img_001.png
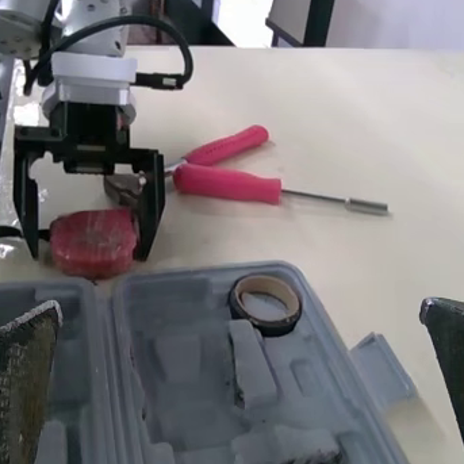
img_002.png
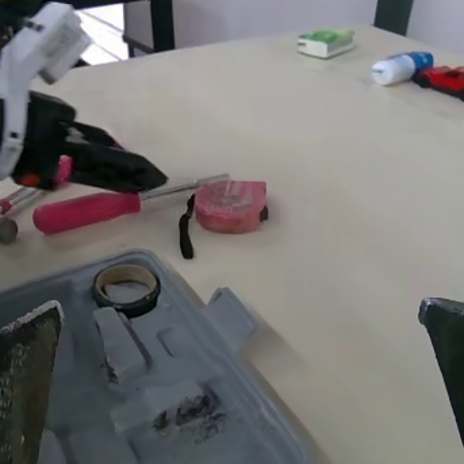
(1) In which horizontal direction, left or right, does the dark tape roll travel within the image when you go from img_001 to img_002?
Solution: Left
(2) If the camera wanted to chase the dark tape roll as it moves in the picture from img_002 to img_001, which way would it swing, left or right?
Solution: Right
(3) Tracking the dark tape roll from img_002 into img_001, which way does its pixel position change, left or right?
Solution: Right
